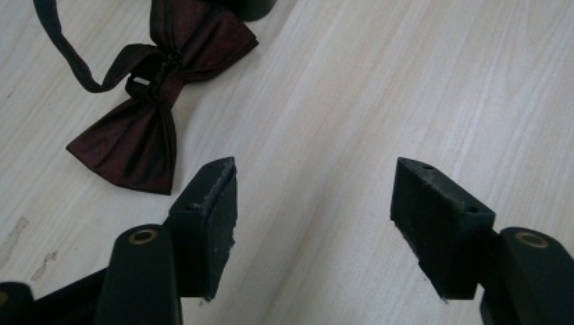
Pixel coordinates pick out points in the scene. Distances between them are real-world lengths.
Query: Based on this photo, what's the distance between the point at (x=18, y=109) and the point at (x=551, y=197)?
Result: 31.9 centimetres
Query: What's the length of the vector from the point at (x=88, y=140) to the point at (x=22, y=136)?
Result: 5.4 centimetres
Query: What is the distance between the camera and the point at (x=53, y=25)?
Result: 11.7 centimetres
Query: Is the point at (x=456, y=202) less than 20 centimetres out from the lens? Yes or no?
Result: Yes
Query: depth from camera for the point at (x=22, y=136)
Result: 18.1 centimetres
